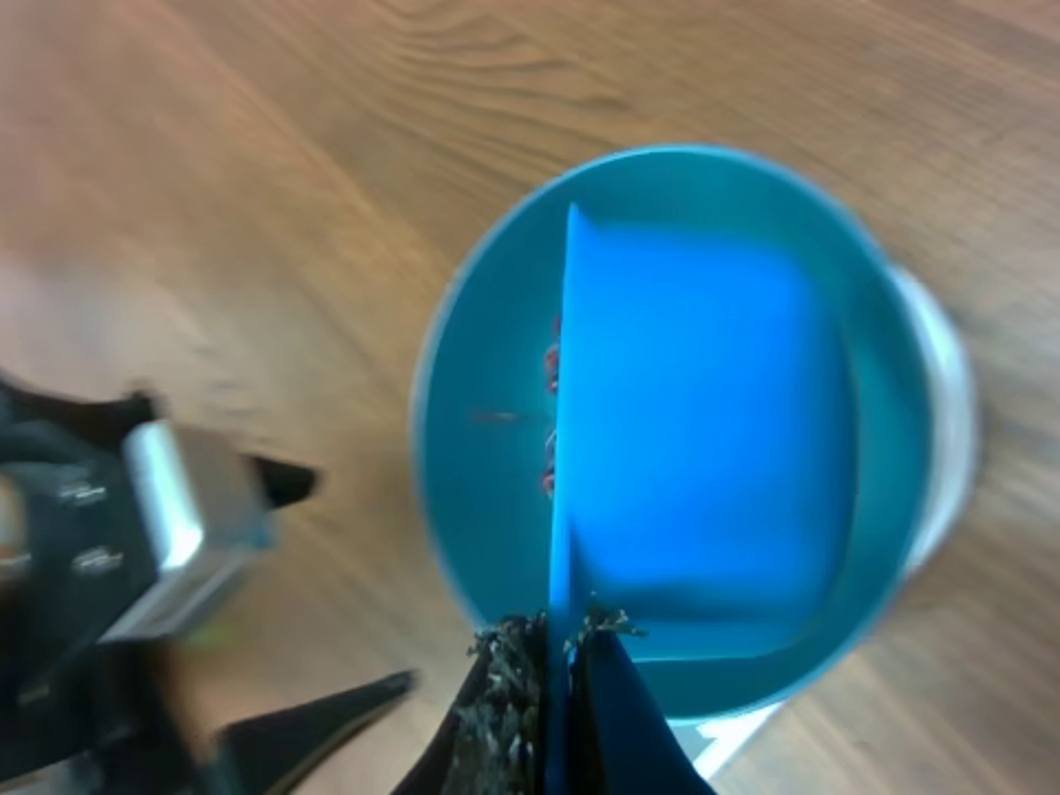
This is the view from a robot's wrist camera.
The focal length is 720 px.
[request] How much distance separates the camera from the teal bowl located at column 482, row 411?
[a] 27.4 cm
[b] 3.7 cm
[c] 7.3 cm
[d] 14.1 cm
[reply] a
